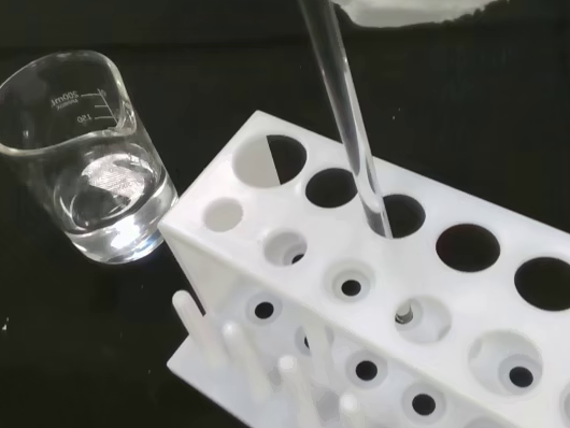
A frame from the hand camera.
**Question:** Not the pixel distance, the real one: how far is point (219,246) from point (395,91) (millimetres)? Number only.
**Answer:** 202

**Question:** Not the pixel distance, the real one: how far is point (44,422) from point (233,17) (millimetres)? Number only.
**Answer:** 302

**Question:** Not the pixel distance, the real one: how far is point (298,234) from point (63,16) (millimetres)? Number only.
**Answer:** 359

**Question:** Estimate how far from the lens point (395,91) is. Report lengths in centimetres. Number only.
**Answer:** 40.8

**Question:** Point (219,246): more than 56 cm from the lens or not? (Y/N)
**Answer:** N

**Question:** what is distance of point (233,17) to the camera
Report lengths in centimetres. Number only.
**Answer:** 47.8

